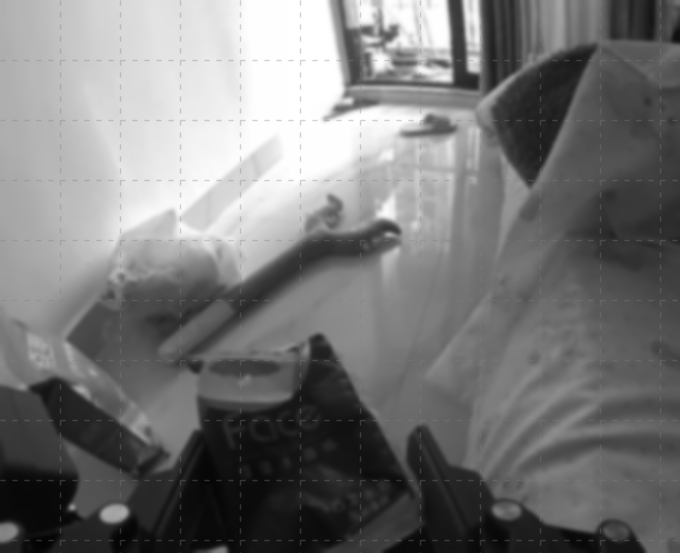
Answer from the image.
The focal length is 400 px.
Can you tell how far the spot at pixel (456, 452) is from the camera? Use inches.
22.2 in, roughly.
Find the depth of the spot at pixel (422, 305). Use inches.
About 32.4 in from the camera.
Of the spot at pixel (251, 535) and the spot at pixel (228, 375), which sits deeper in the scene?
That's the spot at pixel (228, 375).
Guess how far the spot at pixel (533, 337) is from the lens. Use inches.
9.7 in or so.
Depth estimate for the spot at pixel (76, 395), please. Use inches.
I'd estimate 17.4 in.
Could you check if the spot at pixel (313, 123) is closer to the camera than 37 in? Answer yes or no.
No
